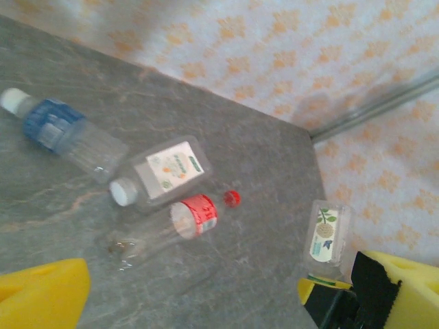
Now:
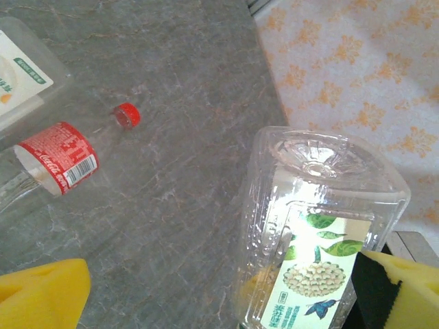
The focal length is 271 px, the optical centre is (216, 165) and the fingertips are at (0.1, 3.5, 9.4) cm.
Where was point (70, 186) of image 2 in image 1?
[199, 234]
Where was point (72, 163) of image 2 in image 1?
[206, 219]
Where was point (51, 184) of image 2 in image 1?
[193, 228]
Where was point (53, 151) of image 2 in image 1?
[198, 210]
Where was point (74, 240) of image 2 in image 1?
[185, 272]
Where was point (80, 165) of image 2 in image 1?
[208, 222]
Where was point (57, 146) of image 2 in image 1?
[201, 207]
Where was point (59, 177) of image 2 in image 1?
[198, 226]
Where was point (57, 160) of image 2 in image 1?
[199, 215]
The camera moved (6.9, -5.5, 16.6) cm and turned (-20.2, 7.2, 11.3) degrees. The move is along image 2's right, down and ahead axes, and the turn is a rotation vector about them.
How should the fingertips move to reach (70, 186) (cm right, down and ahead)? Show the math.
In image 1: (199, 234)
Lens distortion: small
Without the rotation = (199, 234) rotated by (20.2, -7.2, -11.3) degrees = (170, 143)
Disparity in x = 170 - 70 = 100 px
Pixels from centre = 170 - 216 = -46 px
Depth = (focal length · move right - pixels from centre · move ahead) / disparity = (271 · 6.9 - (-46) · 16.6) / 100 = (1869.9 - (-763.6)) / 100 = 2633.5 / 100 = 26.3 cm
Right of the camera = (x - centre x) · depth / focal length = (70 - 216) · 26.3 / 271 = -14.2 cm
Down from the camera = (y - centre y) · depth / focal length = (186 - 165) · 26.3 / 271 = 2.0 cm
Offset = (right, down, depth) - fingertips = (-14.2, 2.0, 26.3) - (0.1, 3.5, 9.4) = (-14.3, -1.5, 16.9) cm
Between the fingers? no
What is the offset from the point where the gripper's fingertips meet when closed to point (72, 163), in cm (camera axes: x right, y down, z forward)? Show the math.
In image 1: (206, 219)
Lens distortion: small
Without the rotation = (206, 219) rotated by (20.2, -7.2, -11.3) degrees = (173, 127)
Disparity in x = 173 - 72 = 101 px
Pixels from centre = 173 - 216 = -43 px
Depth = (focal length · move right - pixels from centre · move ahead) / disparity = (271 · 6.9 - (-43) · 16.6) / 101 = (1869.9 - (-713.8)) / 101 = 2583.7 / 101 = 25.6 cm
Right of the camera ≈ -13.8 cm
Down from the camera ≈ -0.2 cm
Offset = (right, down, depth) - fingertips = (-13.8, -0.2, 25.6) - (0.1, 3.5, 9.4) = (-13.9, -3.7, 16.2) cm
Between the fingers? no
